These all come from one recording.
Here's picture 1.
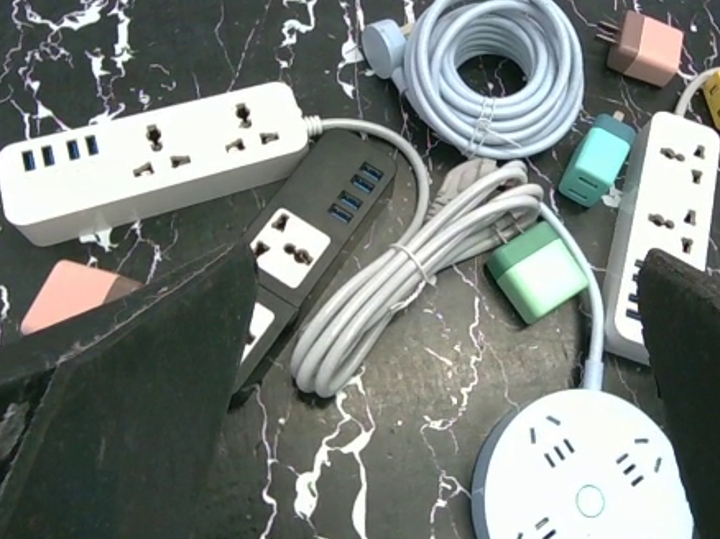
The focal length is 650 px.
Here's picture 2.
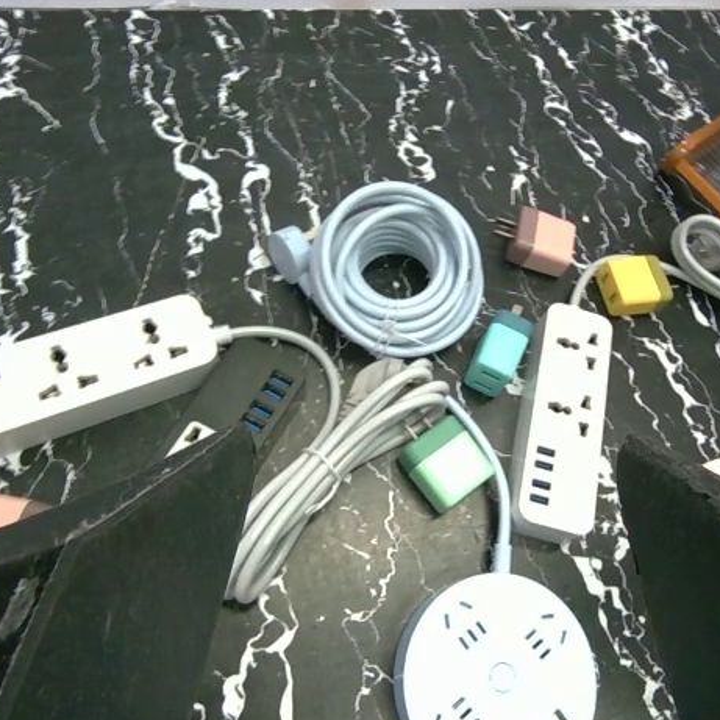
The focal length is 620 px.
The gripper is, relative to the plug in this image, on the left.
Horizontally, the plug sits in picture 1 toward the right.
